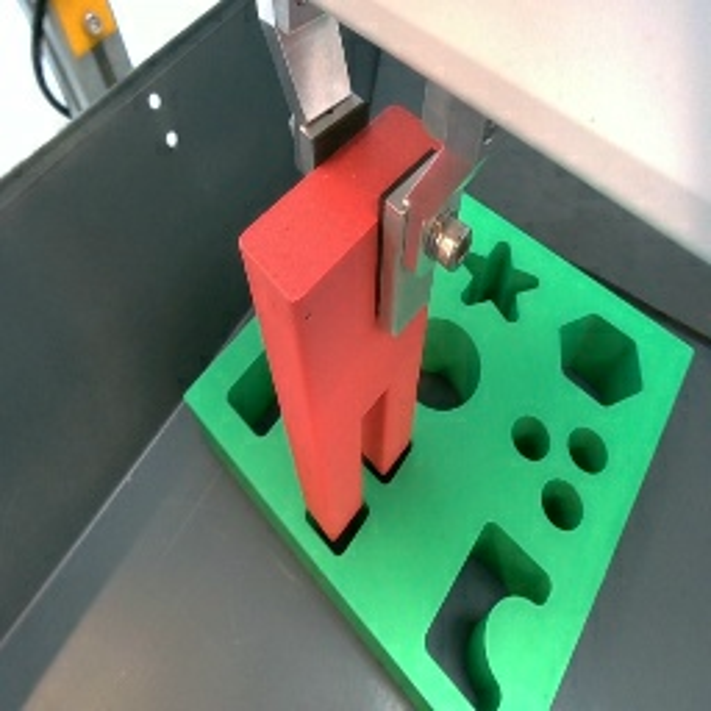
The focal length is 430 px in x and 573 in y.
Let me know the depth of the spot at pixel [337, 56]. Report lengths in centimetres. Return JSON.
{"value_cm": 12.1}
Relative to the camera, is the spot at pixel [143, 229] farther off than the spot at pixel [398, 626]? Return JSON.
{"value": true}
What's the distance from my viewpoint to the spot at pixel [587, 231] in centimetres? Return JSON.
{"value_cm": 35.4}
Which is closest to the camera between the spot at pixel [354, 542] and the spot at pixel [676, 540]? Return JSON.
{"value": "spot at pixel [354, 542]"}
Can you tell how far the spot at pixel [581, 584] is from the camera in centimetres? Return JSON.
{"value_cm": 21.5}
